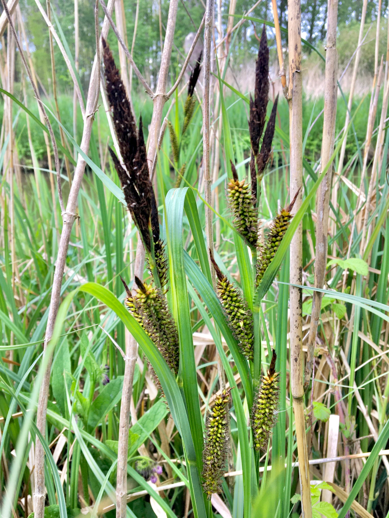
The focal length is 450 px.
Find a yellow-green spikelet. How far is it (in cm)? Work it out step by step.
Position in the image: (215, 445)
Edges: (210, 497), (223, 390)
Apparent size = √((223 - 210)² + (497 - 390)²) = 108 px
Real size ≈ 4.8 cm
Distance = focal length × real size / apparent size = 450 × 4.8 / 108 = 20.0 cm
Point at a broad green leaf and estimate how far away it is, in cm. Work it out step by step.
Position in the image: (105, 402)
Edges: (88, 426), (122, 376)
Apparent size = √((122 - 88)² + (426 - 376)²) = 60 px
Real size ≈ 4.4 cm
Distance = focal length × real size / apparent size = 450 × 4.4 / 60 = 33.0 cm
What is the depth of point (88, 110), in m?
0.258
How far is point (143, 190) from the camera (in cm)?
15.8
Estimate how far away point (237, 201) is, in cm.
17.1
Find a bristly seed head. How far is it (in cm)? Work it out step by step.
Position in the image: (155, 320)
Edges: (135, 277), (177, 372)
Apparent size = √((177 - 135)² + (372 - 277)²) = 104 px
Real size ≈ 4.1 cm
Distance = focal length × real size / apparent size = 450 × 4.1 / 104 = 17.7 cm
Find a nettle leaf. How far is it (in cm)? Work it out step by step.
Position in the image: (351, 264)
Edges: (328, 261), (368, 268)
Apparent size = √((368 - 328)² + (268 - 261)²) = 41 px
Real size ≈ 3.0 cm
Distance = focal length × real size / apparent size = 450 × 3.0 / 41 = 32.9 cm
